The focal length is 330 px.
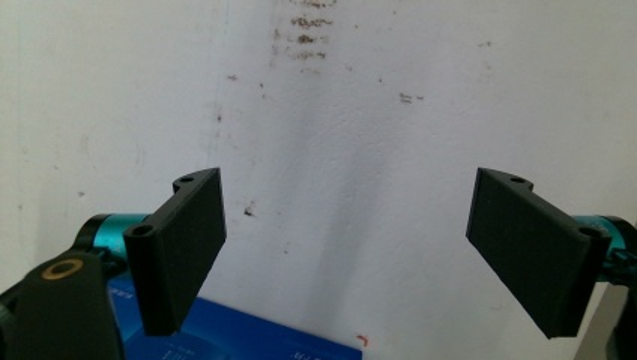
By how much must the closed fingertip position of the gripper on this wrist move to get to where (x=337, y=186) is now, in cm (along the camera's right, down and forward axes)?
(0.4, -0.3, 12.7)

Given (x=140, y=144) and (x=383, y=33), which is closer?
(x=383, y=33)

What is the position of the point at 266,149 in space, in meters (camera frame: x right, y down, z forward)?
(-0.039, -0.023, 0.245)

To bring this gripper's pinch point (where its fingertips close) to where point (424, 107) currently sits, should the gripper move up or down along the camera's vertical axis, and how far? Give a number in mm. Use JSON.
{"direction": "up", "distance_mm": 57}

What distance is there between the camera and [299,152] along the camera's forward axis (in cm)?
24.1

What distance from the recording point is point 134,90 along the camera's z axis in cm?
25.7

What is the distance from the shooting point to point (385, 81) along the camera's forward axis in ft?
0.728

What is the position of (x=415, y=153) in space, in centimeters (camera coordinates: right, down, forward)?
(6.7, -1.8, 22.6)

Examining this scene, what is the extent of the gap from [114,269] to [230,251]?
0.646 feet

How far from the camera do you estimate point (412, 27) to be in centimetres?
21.3

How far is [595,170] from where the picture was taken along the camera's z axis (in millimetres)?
209

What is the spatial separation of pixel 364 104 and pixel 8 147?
31.6cm

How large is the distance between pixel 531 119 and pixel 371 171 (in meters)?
0.108

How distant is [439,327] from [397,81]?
184 millimetres

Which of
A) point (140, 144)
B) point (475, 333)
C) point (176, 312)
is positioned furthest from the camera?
point (140, 144)

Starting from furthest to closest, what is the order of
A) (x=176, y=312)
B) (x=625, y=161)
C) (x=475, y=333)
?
(x=475, y=333) > (x=625, y=161) > (x=176, y=312)

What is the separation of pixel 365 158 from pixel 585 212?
0.148m

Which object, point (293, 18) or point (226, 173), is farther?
point (226, 173)

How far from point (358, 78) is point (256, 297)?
190 millimetres

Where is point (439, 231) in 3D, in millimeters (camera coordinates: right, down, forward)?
(86, 37, 233)

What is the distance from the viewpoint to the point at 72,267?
2.50 inches

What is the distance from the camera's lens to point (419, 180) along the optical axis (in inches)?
9.01

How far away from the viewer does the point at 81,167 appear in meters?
0.278

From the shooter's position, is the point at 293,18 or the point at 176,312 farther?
the point at 293,18

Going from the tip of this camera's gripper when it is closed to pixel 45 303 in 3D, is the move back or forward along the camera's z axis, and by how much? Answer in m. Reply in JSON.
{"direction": "back", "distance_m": 0.059}

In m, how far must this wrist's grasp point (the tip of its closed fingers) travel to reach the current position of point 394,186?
0.127

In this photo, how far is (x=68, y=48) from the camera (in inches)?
10.28
